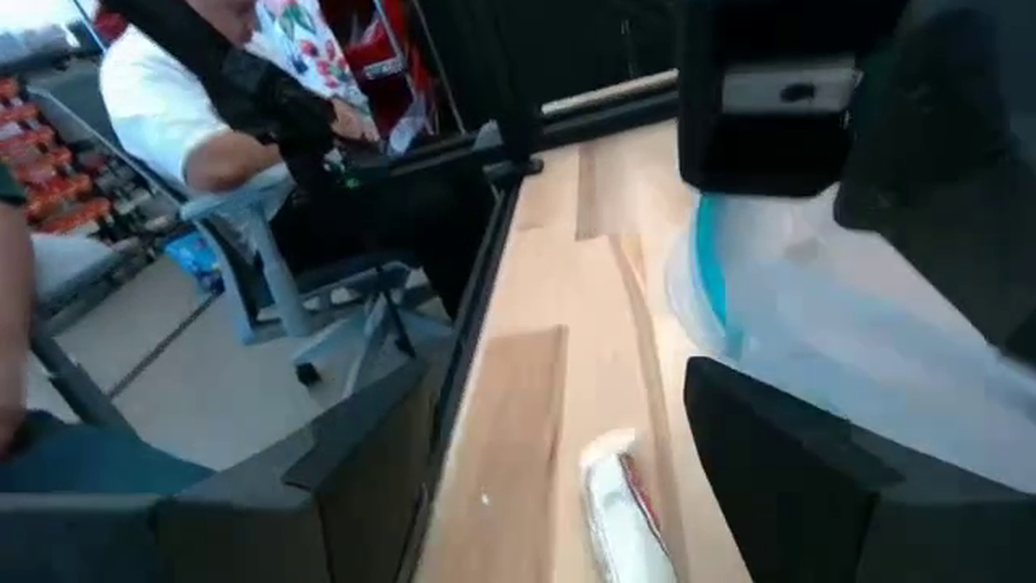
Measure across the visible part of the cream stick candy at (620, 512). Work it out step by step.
Physical size ≈ 2.2 cm
Endpoints: (587, 522), (649, 505)
Apparent size = √((649 - 587)² + (522 - 505)²) = 64 px
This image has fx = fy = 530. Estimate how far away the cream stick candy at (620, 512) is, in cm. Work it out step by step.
Distance = focal length · physical size / apparent size = 530 · 2.2 / 64 = 18.2 cm
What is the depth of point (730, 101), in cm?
11.5
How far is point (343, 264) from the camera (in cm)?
115.3
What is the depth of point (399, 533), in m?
0.084
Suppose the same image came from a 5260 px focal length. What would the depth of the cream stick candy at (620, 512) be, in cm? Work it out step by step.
Distance = focal length · physical size / apparent size = 5260 · 2.2 / 64 = 180.8 cm
